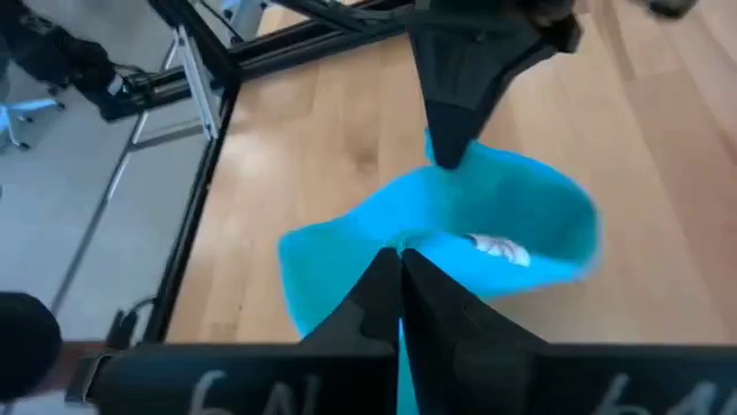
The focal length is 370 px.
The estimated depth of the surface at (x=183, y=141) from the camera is 55 cm.
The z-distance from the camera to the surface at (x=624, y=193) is 29 cm.
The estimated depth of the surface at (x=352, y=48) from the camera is 51 cm.
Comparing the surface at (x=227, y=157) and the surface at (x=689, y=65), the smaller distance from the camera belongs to the surface at (x=689, y=65).
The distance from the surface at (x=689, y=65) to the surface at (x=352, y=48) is 37 cm.
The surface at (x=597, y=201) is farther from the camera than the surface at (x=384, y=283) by 21 cm.
